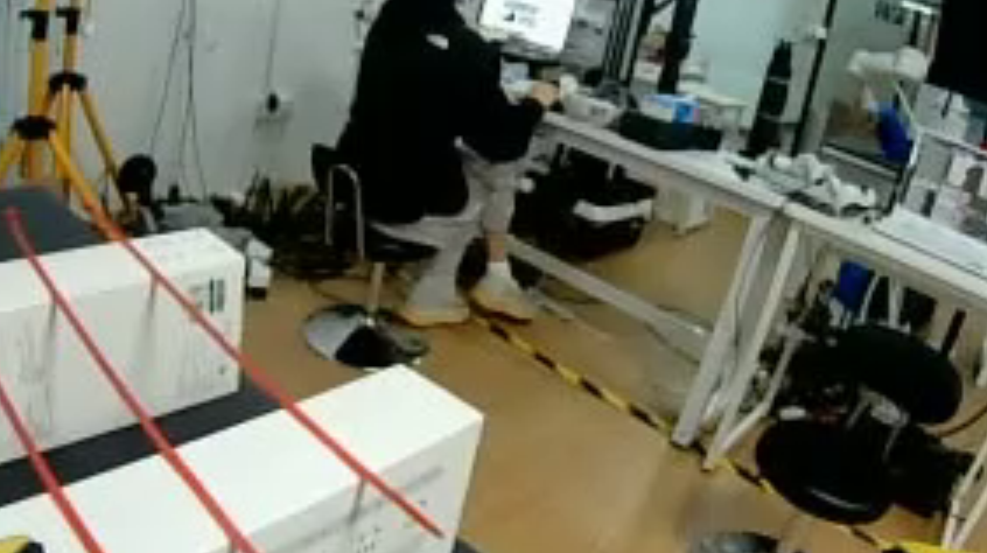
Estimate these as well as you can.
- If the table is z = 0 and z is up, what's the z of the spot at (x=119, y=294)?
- 10.2 cm
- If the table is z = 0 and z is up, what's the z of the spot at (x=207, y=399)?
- 0.0 cm
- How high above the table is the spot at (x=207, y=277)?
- 10.0 cm
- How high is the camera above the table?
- 32.4 cm
